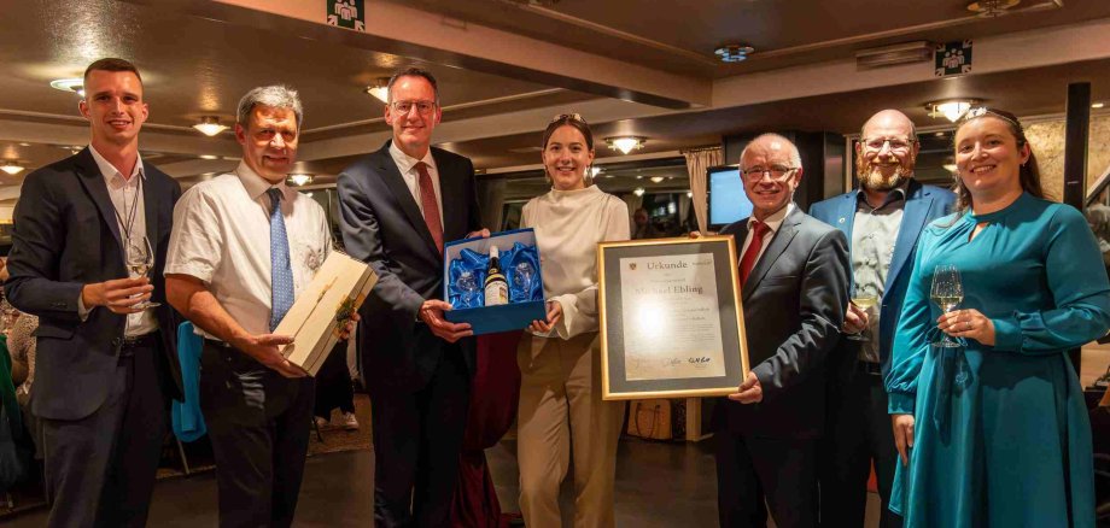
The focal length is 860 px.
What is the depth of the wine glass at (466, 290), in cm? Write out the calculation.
Edge pixels: (467, 271), (468, 307)
Actual size ≈ 11.2 cm
Size in the image = √((468 - 467)² + (307 - 271)²) = 36 px
Depth = focal length · actual size / size in the image = 860 · 11.2 / 36 = 267.6 cm
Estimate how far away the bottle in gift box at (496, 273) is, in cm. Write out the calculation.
Edge pixels: (493, 245), (496, 306)
Actual size ≈ 18.5 cm
Size in the image = √((496 - 493)² + (306 - 245)²) = 61 px
Depth = focal length · actual size / size in the image = 860 · 18.5 / 61 = 260.8 cm
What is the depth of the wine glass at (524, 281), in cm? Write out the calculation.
Edge pixels: (523, 262), (522, 302)
Actual size ≈ 12.6 cm
Size in the image = √((523 - 522)² + (302 - 262)²) = 40 px
Depth = focal length · actual size / size in the image = 860 · 12.6 / 40 = 270.9 cm
